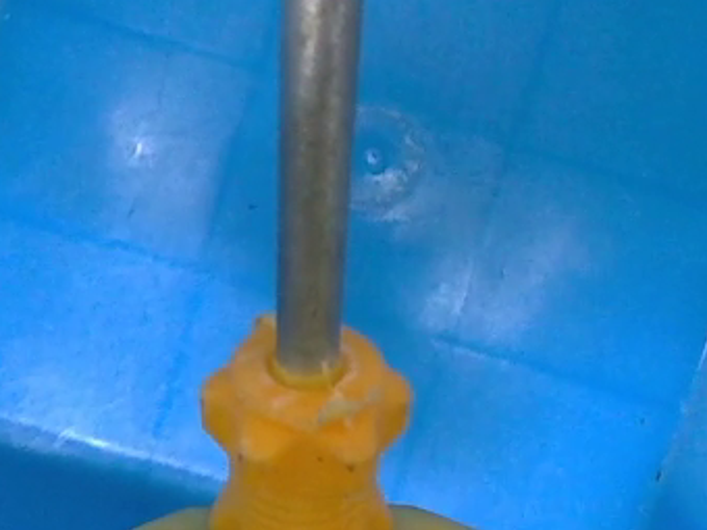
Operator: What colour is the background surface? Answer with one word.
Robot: Blue
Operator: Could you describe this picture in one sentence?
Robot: A close-up shows a tool with a metal shaft and an orange-yellow handle, like a screwdriver, in front of a glossy blue plastic surface.
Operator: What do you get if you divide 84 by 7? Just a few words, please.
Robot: It's 12.
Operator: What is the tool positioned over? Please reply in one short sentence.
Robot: The tool is over a shiny plastic surface.
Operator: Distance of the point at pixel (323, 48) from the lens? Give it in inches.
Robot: 2.2 inches
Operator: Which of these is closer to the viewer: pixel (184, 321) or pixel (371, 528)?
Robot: Pixel (371, 528)
